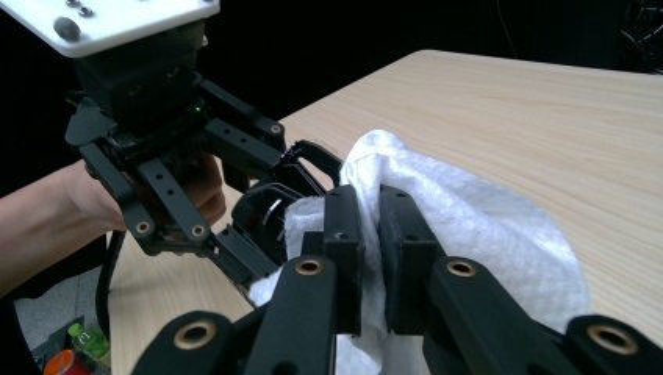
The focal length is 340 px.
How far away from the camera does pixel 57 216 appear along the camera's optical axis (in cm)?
23.8

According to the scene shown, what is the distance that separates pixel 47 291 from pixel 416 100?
1466 mm

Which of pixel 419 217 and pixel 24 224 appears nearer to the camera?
pixel 419 217

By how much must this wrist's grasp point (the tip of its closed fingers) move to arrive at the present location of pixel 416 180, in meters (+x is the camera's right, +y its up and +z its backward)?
(0.020, 0.009, -0.003)

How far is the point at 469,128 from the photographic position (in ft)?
1.287

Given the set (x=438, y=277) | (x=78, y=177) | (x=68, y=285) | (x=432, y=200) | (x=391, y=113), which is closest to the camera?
(x=438, y=277)

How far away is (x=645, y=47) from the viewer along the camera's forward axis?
1.257 m

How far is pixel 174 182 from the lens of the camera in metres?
0.156

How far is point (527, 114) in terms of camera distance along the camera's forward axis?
0.383 metres

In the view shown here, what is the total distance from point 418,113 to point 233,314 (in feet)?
1.096

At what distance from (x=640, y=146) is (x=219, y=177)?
35.5 cm

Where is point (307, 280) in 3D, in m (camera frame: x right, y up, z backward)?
(-0.004, -0.017, -0.064)

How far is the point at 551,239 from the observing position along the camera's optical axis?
4.28 inches

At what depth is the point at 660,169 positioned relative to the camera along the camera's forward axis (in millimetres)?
273

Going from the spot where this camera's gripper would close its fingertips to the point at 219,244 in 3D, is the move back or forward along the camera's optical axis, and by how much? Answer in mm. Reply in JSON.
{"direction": "forward", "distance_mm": 34}

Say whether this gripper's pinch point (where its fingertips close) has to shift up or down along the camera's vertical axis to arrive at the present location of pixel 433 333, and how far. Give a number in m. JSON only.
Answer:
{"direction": "down", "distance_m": 0.023}

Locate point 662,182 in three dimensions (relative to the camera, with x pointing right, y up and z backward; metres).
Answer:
(0.257, 0.004, -0.262)

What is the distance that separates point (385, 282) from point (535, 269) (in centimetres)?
4.5

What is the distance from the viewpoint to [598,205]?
261 millimetres

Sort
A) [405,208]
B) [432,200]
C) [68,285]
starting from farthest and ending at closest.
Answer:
[68,285] → [432,200] → [405,208]

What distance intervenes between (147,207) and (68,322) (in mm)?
1370

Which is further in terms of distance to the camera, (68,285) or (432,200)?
(68,285)

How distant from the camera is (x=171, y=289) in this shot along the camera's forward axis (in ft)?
1.025

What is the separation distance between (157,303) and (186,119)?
0.210 meters

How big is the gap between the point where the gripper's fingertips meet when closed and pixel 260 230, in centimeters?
5.6

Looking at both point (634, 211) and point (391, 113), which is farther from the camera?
point (391, 113)

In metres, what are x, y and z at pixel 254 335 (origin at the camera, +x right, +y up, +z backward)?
(-0.014, -0.027, -0.062)
